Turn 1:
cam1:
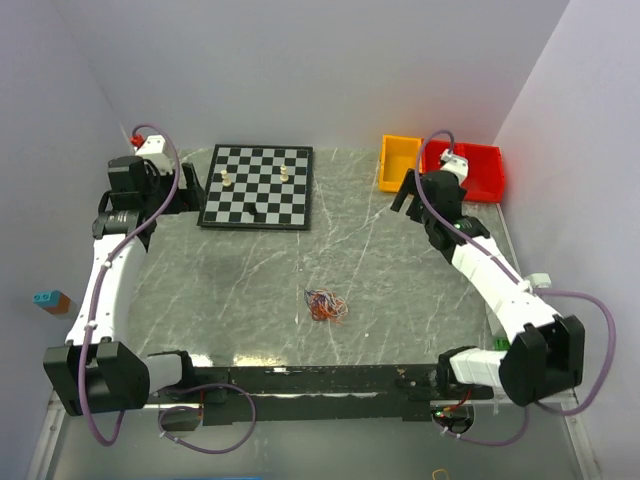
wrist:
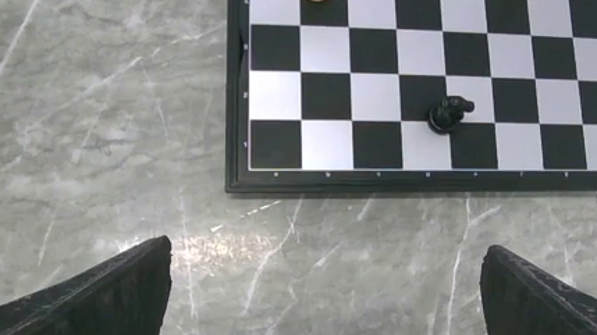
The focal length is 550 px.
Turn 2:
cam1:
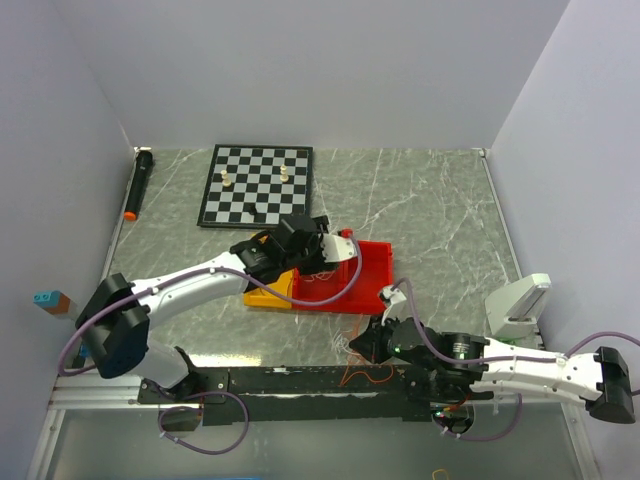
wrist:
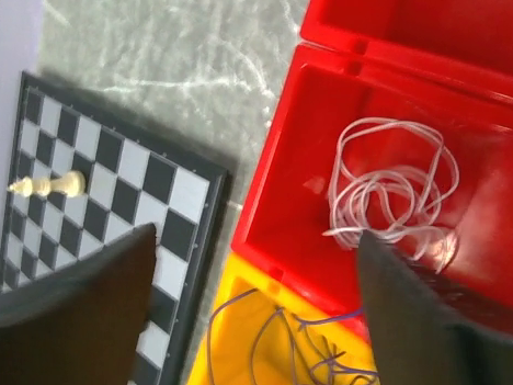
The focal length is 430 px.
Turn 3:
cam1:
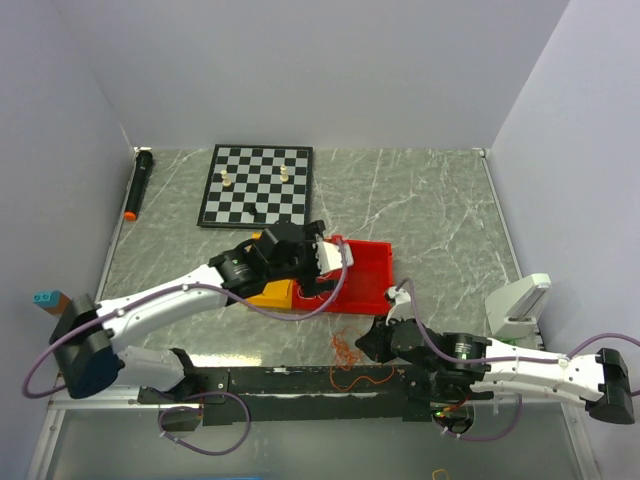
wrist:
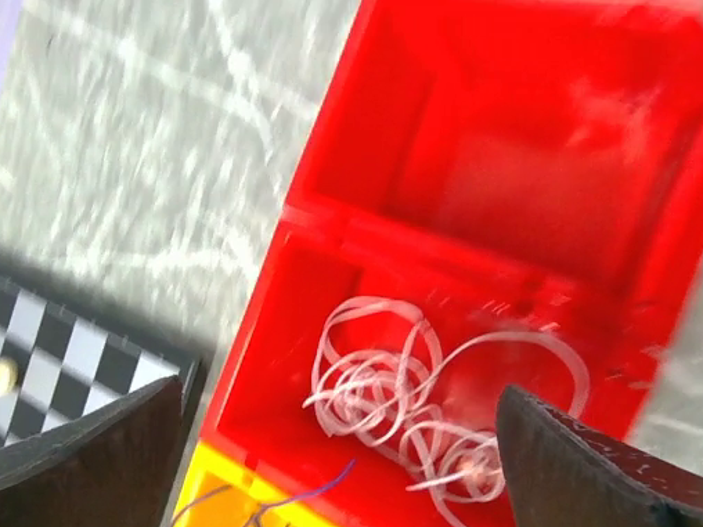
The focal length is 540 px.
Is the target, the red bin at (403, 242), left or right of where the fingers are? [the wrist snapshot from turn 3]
right
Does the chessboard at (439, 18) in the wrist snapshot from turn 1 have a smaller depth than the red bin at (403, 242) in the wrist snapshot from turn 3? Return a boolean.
False
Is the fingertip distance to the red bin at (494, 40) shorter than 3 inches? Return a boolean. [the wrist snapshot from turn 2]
False
